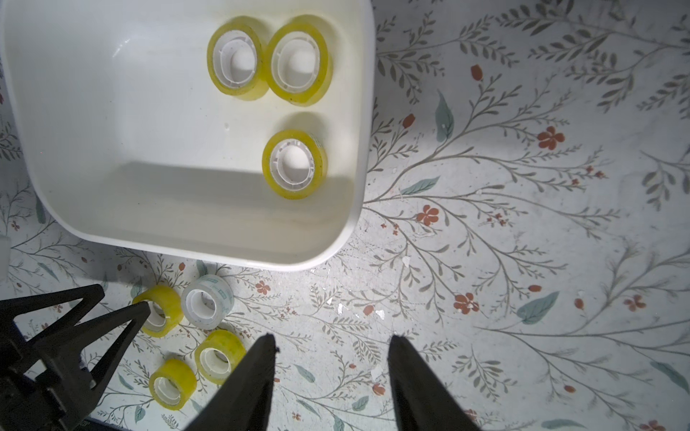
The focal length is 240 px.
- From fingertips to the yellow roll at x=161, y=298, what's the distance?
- 24 centimeters
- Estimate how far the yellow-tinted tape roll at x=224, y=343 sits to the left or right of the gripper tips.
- Left 12 centimeters
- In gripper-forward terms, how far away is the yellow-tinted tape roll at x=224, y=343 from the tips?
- 10 centimeters
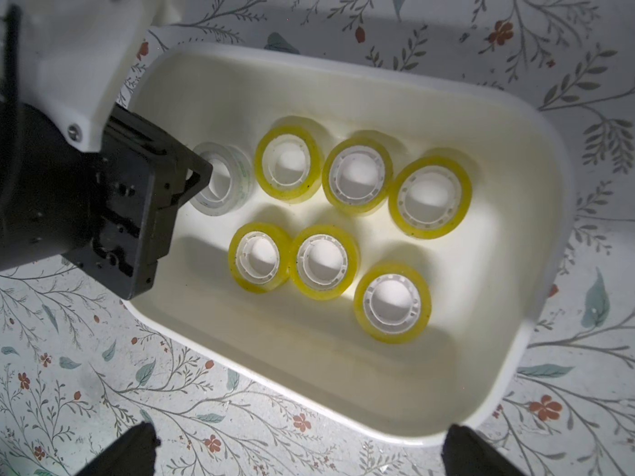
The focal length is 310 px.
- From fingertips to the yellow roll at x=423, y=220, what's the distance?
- 15 centimeters
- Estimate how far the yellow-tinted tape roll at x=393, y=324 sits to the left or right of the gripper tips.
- Right 6 centimeters
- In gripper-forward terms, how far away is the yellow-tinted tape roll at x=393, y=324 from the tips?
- 10 centimeters
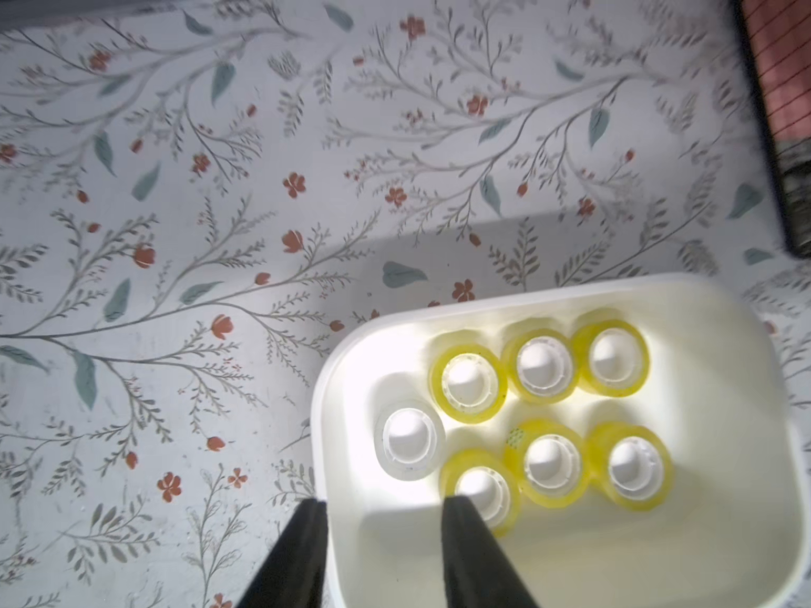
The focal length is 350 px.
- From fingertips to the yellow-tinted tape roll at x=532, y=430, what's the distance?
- 17 centimeters
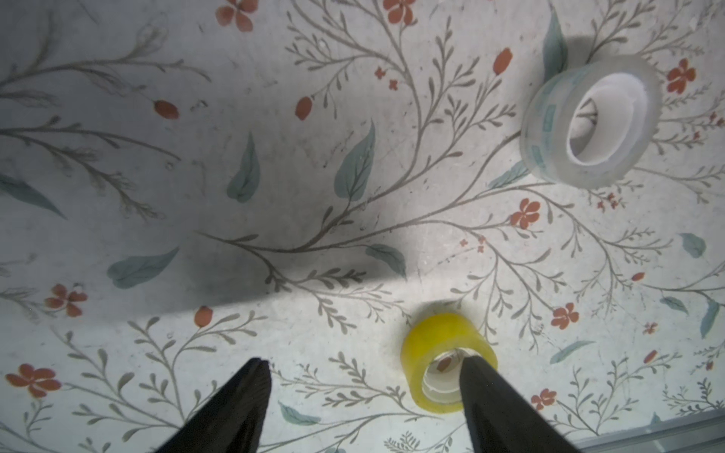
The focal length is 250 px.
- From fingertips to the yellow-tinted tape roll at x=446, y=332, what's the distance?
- 5 centimeters
